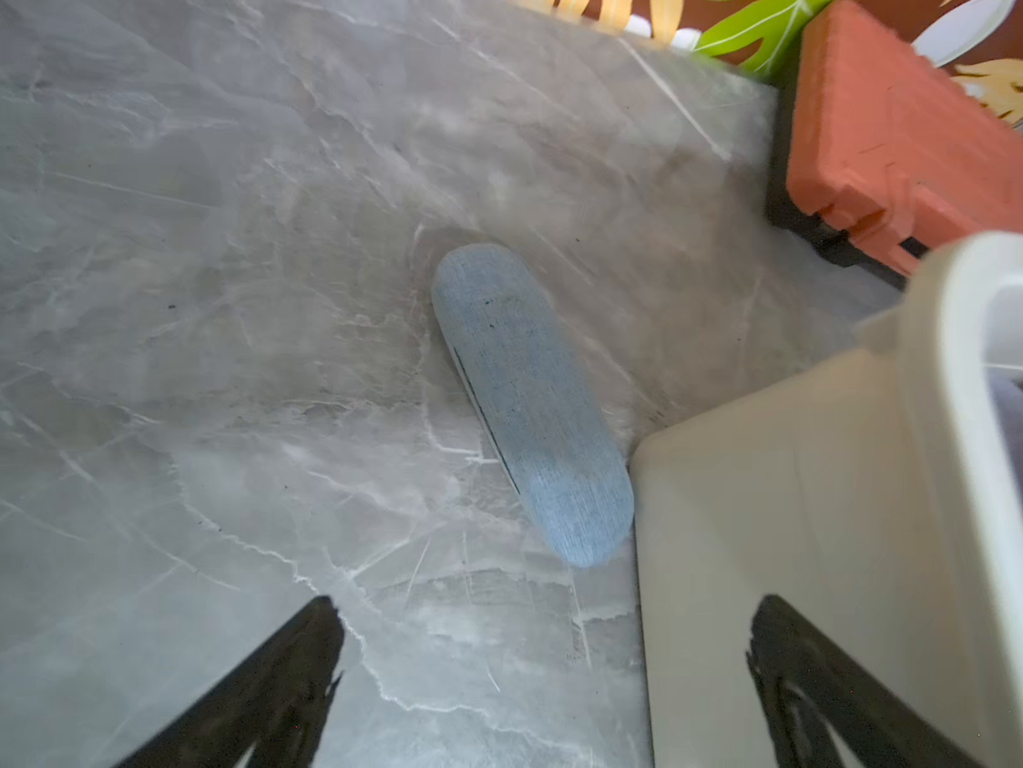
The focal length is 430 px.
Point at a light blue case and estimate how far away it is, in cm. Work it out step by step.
Pixel: (532, 398)
Edges: (459, 248), (610, 556)
Size in pixels = √((610 - 459)² + (556 - 248)²) = 343 px
Real size ≈ 16.1 cm
Depth = focal length · real size / size in pixels = 430 · 16.1 / 343 = 20.2 cm
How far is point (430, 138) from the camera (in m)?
0.258
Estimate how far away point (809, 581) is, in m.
0.130
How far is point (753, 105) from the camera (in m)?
0.369
